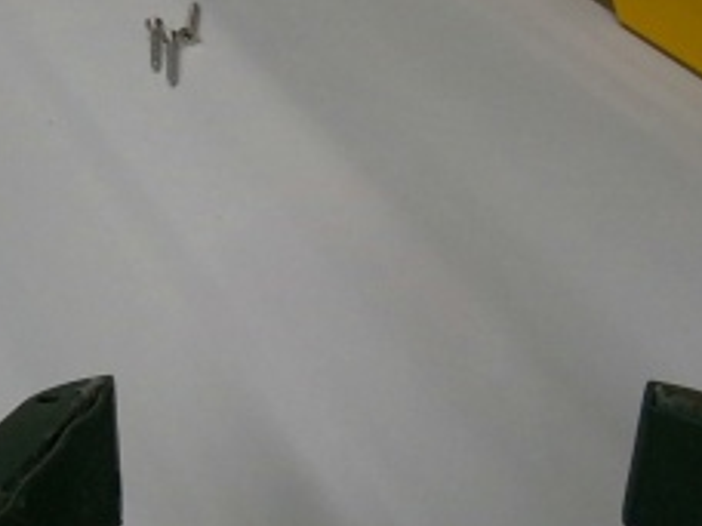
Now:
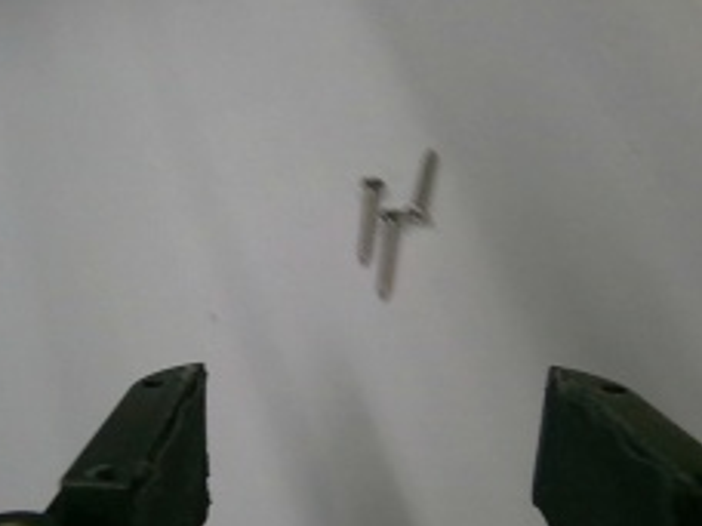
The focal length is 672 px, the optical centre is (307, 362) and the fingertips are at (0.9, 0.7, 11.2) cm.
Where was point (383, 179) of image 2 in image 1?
[161, 17]
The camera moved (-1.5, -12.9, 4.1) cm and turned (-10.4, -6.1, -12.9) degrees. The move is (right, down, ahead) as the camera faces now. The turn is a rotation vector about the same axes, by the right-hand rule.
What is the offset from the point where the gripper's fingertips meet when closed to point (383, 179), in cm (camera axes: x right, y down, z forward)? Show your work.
In image 1: (161, 17)
Lens distortion: small
With the camera's turn undone = (161, 17) rotated by (10.4, 6.1, 12.9) degrees = (324, -168)
Shift in y = -168 − 179 = -347 px
Pixels from centre = -168 − 362 = -530 px
Depth = (focal length × move down − pixels from centre × move ahead) / shift = (672 × (-12.9) − (-530) × 4.1) / (-347) = (-8668.8 − (-2173)) / (-347) = -6495.8 / (-347) = 18.7 cm
Right of the camera = (x − centre x) × depth / focal length = (383 − 307) × 18.7 / 672 = 2.1 cm
Down from the camera = (y − centre y) × depth / focal length = (179 − 362) × 18.7 / 672 = -5.1 cm
Offset = (right, down, depth) − fingertips = (2.1, -5.1, 18.7) − (0.9, 0.7, 11.2) = (1.2, -5.8, 7.5) cm
Is that point where the fingertips would close? no
